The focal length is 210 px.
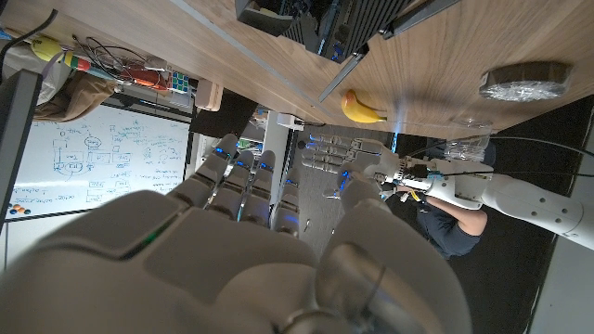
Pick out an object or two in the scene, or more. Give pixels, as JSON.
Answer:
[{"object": "router", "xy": [368, 21]}]

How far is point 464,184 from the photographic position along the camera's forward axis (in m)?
0.39

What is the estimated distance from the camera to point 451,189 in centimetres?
39.5
